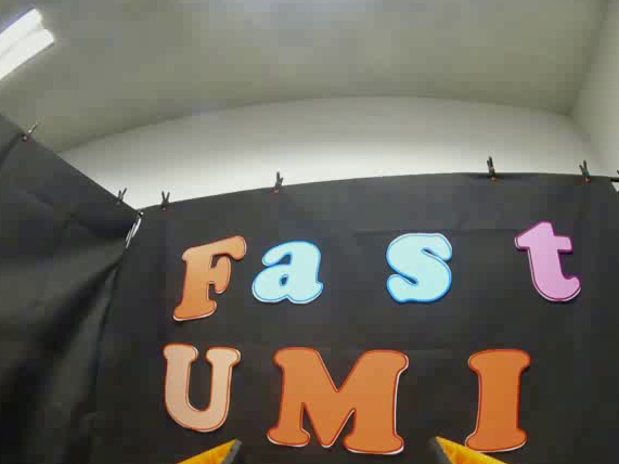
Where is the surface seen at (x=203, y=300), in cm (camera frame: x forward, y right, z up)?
(117.9, -37.4, -26.2)

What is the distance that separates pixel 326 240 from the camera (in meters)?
1.180

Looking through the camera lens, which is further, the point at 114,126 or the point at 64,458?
the point at 114,126

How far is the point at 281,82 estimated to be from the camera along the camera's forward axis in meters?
2.869

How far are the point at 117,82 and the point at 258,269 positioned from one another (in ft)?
9.584

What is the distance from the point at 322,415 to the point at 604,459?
78.3cm

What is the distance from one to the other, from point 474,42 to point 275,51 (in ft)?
5.141

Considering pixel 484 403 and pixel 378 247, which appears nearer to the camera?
pixel 484 403

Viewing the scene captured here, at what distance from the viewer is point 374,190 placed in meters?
1.284

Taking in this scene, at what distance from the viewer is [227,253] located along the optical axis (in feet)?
4.244

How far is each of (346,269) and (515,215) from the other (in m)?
0.598

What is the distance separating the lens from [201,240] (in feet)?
4.594

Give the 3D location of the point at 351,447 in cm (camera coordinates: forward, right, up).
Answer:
(71.4, 9.6, -59.8)

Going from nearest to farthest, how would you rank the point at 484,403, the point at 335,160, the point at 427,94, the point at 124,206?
the point at 484,403, the point at 124,206, the point at 335,160, the point at 427,94

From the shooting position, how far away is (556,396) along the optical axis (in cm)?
63.2

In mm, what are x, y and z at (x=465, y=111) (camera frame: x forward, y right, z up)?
(2709, 1286, 1257)

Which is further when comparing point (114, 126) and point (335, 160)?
point (114, 126)

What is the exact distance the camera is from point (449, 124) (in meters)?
2.600

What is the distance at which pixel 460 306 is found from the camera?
887mm

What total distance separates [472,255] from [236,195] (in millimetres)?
994

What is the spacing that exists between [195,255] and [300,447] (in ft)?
2.936

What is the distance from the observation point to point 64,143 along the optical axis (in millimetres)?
3333

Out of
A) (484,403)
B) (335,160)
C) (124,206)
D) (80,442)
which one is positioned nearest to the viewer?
(484,403)
